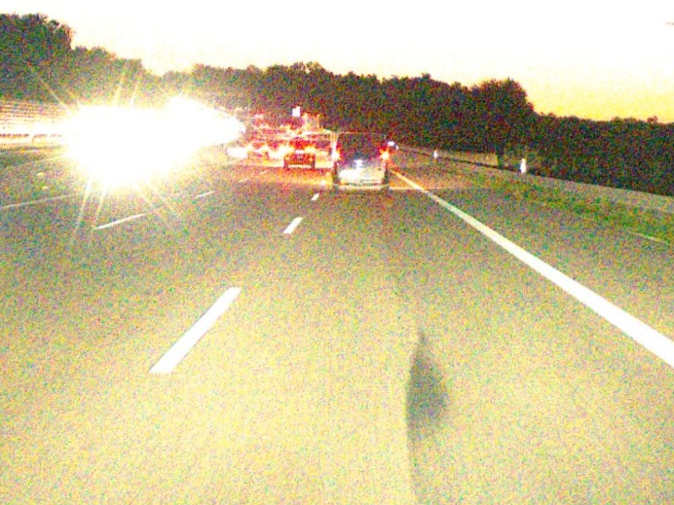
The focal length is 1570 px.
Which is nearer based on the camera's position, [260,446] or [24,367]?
[260,446]

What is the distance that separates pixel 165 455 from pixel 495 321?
22.0 ft

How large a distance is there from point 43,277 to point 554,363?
8556 millimetres

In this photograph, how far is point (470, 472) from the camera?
25.2 ft

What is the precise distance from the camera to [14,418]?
29.6 feet

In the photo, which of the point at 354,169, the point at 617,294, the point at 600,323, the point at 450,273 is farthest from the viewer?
the point at 354,169

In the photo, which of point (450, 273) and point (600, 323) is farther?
point (450, 273)

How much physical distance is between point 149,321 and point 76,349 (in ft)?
6.49

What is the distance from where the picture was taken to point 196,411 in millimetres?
9395

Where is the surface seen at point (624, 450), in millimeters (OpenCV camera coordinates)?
(1507, 982, 8238)

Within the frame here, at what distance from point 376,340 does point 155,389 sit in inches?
130

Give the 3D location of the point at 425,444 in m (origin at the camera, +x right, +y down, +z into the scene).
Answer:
(0.47, 0.97, 8.40)

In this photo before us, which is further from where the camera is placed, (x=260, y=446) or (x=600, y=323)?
(x=600, y=323)

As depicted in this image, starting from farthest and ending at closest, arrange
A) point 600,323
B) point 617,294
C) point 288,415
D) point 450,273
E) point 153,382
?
1. point 450,273
2. point 617,294
3. point 600,323
4. point 153,382
5. point 288,415

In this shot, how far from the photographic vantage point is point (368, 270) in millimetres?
20363

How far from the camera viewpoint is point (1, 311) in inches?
578

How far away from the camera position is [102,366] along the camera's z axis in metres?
11.3

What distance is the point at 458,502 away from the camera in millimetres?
6979

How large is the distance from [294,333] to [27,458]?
18.4 ft

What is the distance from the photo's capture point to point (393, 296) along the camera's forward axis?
1693 centimetres

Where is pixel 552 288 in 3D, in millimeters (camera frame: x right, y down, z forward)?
(2488, 395, 18077)

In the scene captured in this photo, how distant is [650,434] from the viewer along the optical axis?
8.81m

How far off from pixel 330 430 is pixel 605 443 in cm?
152
